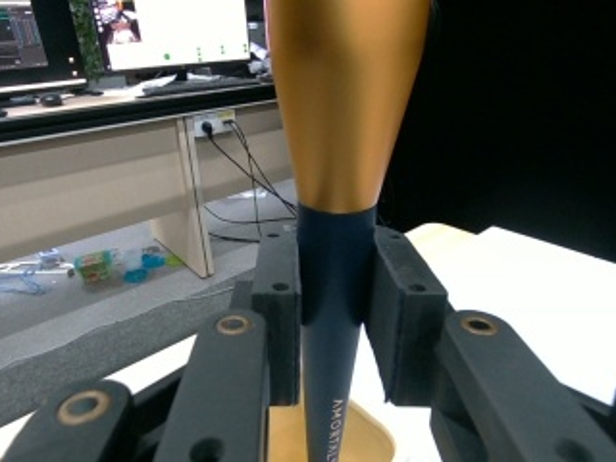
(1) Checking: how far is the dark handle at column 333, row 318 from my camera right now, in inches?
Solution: 3.4 in
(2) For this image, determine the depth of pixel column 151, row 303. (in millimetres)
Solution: 1647 mm
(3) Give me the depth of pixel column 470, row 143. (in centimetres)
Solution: 112.6 cm
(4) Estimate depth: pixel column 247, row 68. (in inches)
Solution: 72.4 in
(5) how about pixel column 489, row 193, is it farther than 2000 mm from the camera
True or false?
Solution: false
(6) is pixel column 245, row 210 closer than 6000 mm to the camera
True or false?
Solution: true
